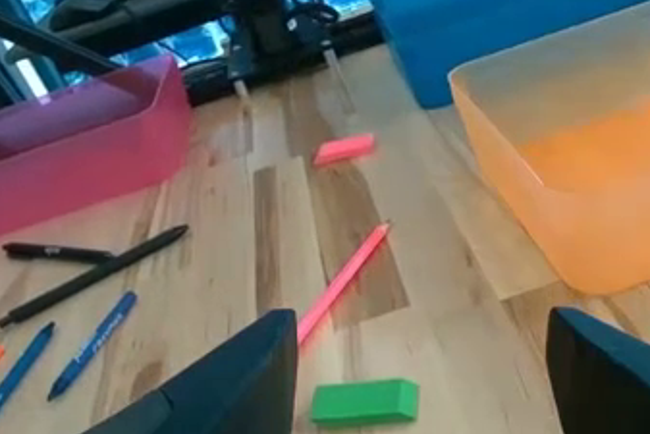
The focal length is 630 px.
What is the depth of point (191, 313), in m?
0.39
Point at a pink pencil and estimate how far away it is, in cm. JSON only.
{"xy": [340, 282], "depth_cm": 36.9}
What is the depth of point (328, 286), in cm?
36.7
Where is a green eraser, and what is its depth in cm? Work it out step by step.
Location: (373, 402)
Opposite edges: (312, 408), (418, 398)
Size in the image = sqrt((418 - 312)**2 + (408 - 398)**2) = 106 px
Real size ~ 5.0 cm
Depth = focal length * real size / size in the image = 630 * 5.0 / 106 = 29.7 cm
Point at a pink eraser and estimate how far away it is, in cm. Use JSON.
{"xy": [352, 147], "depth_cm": 51.2}
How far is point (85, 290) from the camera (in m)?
0.45
